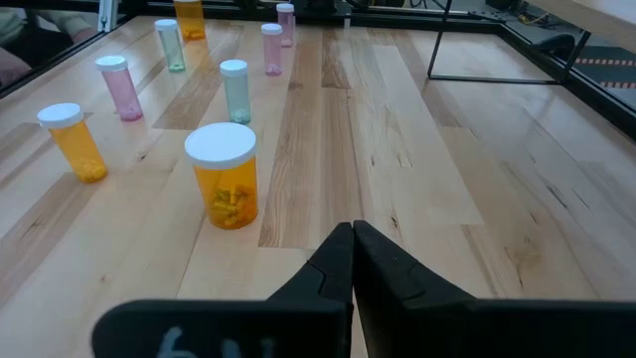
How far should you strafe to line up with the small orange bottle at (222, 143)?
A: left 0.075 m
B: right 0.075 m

A: left 0.075 m

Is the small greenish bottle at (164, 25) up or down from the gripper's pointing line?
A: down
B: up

B: up

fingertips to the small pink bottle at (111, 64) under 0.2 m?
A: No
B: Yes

A: No

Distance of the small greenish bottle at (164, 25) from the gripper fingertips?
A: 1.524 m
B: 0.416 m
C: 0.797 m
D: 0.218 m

B: 0.416 m

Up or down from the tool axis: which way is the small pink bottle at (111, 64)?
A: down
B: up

B: up

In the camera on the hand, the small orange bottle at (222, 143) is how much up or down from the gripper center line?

up 0.005 m

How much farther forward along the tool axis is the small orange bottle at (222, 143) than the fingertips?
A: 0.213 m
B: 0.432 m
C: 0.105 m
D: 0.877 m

C: 0.105 m

